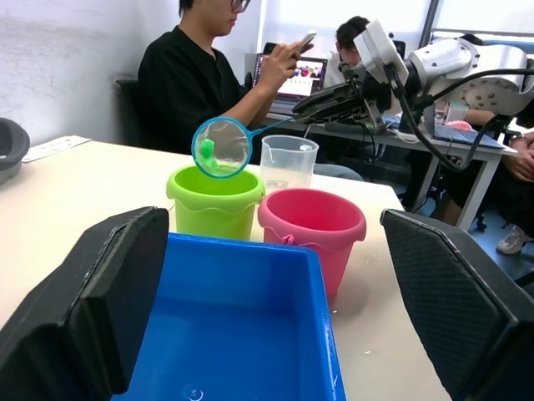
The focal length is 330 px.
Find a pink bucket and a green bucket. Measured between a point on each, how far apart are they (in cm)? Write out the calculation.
Pink bucket: pixel (295, 212), depth ≈ 38.6 cm
Green bucket: pixel (214, 208), depth ≈ 34.5 cm
Offset in the image plane ≈ 9.0 cm
Depth offset = 38.6 − 34.5 = 4.1 cm
Total distance = √(offset in the image plane² + depth offset²) = √(9.0² + 4.1²) = 9.9 cm
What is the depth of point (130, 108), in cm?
96.3
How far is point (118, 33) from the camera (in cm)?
89.9
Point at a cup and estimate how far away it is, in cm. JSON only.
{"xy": [288, 156], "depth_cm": 45.0}
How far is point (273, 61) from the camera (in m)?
0.903
